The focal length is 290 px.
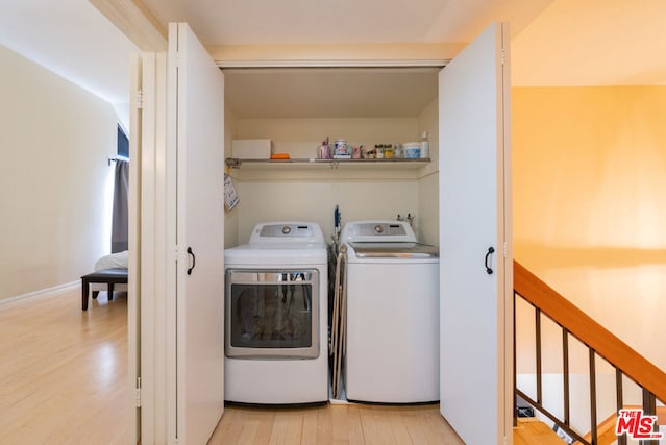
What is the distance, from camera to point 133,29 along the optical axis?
1310 millimetres

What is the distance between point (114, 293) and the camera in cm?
399

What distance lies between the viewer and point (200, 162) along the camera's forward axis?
136cm

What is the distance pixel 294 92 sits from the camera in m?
2.11

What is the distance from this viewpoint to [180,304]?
1.23 meters

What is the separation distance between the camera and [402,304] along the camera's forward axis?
1.70 meters

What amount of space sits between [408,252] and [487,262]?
21.9 inches

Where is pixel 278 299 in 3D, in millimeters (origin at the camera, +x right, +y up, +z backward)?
(-322, -459, -1733)

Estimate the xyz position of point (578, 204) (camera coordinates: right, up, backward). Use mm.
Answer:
(1951, 140, -2314)

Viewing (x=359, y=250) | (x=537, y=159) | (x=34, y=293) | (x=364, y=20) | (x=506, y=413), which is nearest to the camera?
(x=506, y=413)

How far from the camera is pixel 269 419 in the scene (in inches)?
63.8

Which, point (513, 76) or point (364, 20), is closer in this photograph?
point (364, 20)

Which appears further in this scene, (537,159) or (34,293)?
(34,293)

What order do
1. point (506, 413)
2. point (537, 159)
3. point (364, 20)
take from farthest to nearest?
point (537, 159) > point (364, 20) > point (506, 413)

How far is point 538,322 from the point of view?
1549 millimetres

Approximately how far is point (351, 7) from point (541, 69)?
1542 mm

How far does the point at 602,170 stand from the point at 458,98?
173 cm

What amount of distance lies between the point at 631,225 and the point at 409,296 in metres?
2.07

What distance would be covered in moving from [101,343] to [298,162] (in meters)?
2.34

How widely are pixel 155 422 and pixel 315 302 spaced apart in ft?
3.04

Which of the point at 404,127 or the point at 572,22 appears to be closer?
the point at 572,22

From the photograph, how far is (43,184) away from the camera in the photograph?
396 centimetres

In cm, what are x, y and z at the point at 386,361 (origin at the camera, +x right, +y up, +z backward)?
(31, -80, -169)
